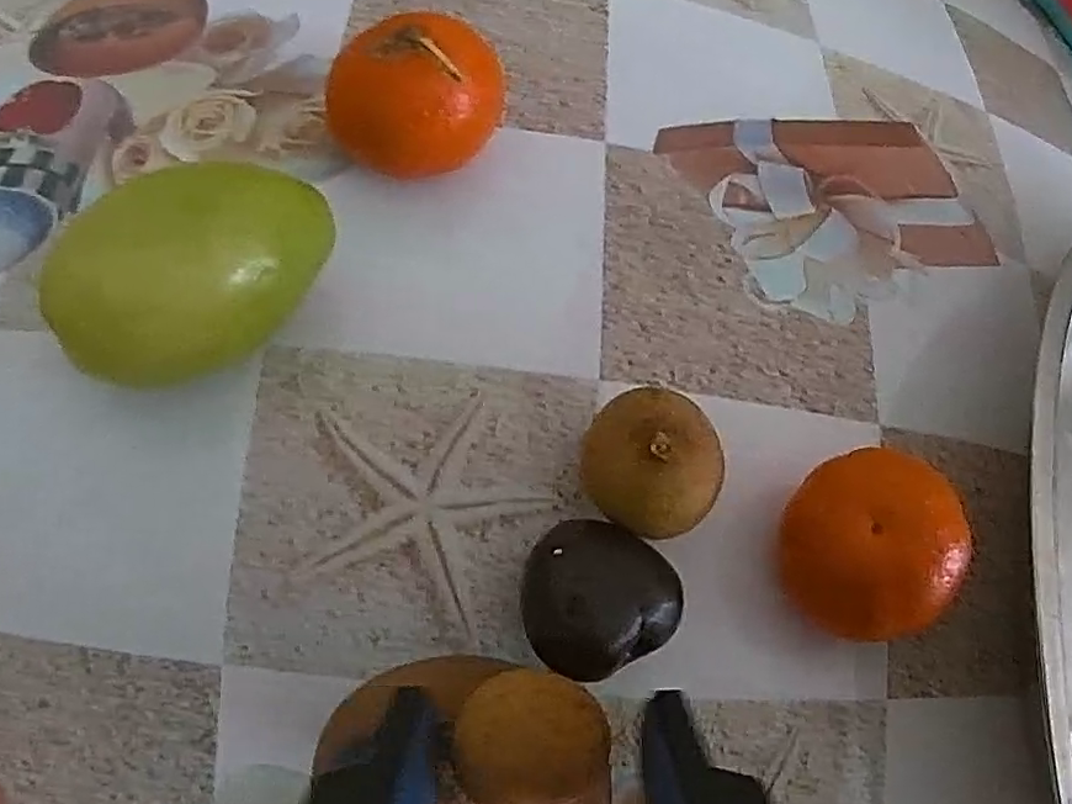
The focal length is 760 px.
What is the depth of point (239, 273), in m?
0.112
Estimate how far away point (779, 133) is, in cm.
17.3
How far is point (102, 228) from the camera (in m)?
0.105
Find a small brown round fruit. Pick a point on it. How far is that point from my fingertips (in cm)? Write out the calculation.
Where the fingertips would meet: at (528, 707), depth ≈ 13.1 cm
Small brown round fruit: at (649, 467), depth ≈ 12.4 cm
Forward = object depth - fingertip depth = 12.4 - 13.1 = -0.7 cm
Right of the fingertips ≈ 2.0 cm
Down from the fingertips ≈ -4.2 cm
Straight-line distance = sqrt(forward^2 + right^2 + down^2) = sqrt((-0.7)^2 + 2.0^2 + (-4.2)^2) = 4.7 cm
